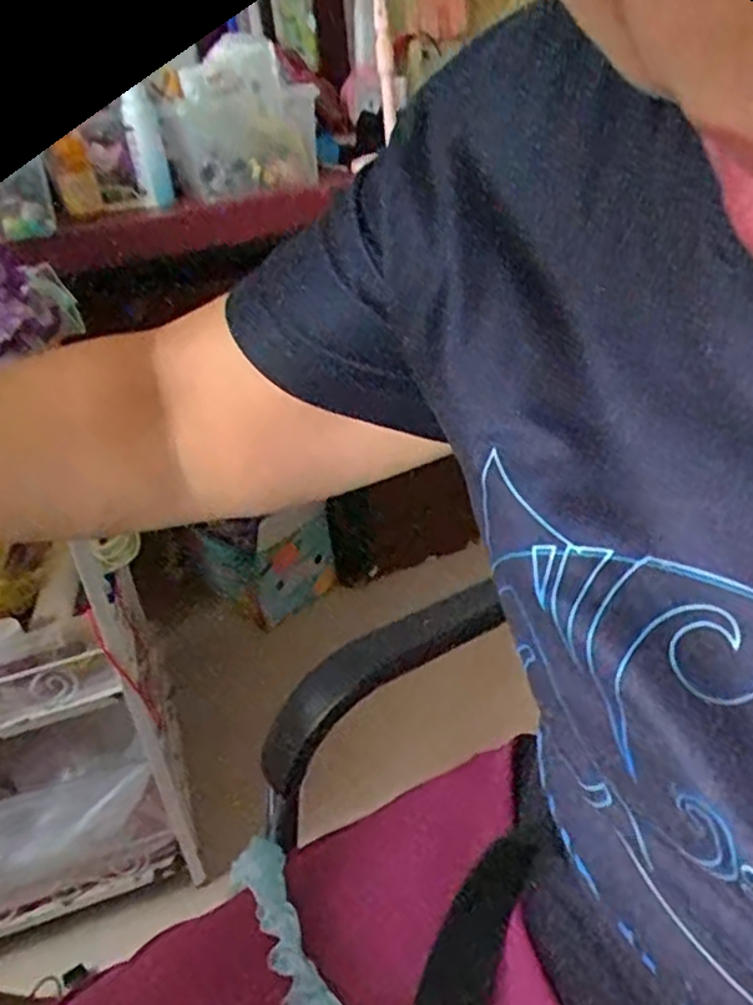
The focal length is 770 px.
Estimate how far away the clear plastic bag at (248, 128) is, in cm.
101.4
